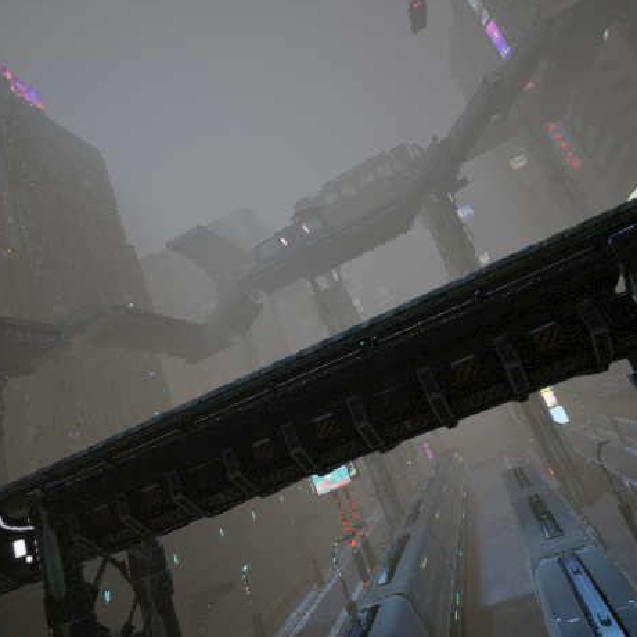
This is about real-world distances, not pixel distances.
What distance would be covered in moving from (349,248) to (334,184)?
27.3 m

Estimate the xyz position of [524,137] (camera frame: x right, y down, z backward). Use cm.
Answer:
(2647, -2320, -5742)

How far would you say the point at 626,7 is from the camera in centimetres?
4255

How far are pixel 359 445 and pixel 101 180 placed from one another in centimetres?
6738

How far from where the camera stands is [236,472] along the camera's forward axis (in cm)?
832

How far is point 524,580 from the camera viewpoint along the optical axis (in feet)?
88.6

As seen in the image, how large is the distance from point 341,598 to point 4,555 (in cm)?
2891

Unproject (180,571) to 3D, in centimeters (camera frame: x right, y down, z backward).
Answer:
(-954, 1753, -3040)

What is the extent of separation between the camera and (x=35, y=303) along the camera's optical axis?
41.4 metres

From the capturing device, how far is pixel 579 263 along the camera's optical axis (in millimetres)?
6882

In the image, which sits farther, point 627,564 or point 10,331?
point 10,331

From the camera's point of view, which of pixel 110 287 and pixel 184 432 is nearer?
pixel 184 432

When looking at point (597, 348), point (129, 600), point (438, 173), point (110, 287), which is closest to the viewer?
point (597, 348)

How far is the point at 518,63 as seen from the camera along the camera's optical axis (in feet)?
140

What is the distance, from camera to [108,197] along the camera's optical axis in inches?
2488

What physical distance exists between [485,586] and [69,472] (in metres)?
28.0

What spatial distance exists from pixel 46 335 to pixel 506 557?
35.5 m

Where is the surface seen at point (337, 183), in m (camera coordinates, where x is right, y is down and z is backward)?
(2.88, -20.71, -68.54)

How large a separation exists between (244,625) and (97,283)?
3792cm

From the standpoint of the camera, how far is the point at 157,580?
38.5 ft

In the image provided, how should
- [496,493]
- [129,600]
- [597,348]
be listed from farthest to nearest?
[496,493] > [129,600] > [597,348]

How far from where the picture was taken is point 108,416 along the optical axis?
144ft

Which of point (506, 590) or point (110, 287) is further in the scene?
point (110, 287)
